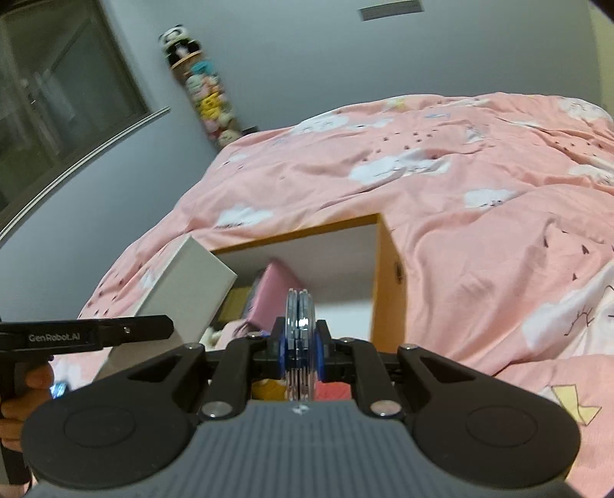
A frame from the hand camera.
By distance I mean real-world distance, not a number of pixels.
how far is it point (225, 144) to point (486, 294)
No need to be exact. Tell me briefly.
approx 226 centimetres
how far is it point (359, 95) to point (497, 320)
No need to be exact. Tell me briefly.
approx 199 centimetres
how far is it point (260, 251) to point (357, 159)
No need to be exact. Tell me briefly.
approx 40 centimetres
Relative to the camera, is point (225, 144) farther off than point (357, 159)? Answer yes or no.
yes
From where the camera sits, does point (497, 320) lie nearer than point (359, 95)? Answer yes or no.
yes
